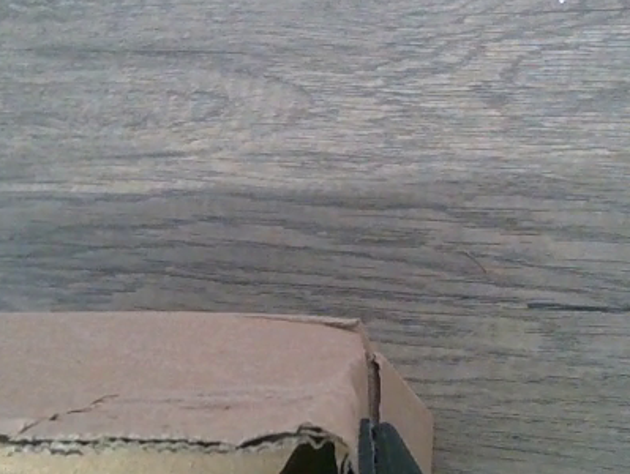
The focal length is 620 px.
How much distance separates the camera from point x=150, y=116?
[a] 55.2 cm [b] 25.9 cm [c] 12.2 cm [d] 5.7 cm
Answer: [b]
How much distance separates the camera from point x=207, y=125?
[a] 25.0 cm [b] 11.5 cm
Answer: [a]
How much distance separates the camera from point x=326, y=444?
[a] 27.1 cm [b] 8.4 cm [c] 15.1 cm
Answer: [b]
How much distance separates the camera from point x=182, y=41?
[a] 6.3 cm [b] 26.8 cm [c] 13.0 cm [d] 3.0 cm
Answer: [b]
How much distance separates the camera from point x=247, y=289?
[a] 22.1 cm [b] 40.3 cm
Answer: [a]
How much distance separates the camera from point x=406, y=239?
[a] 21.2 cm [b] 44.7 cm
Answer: [a]
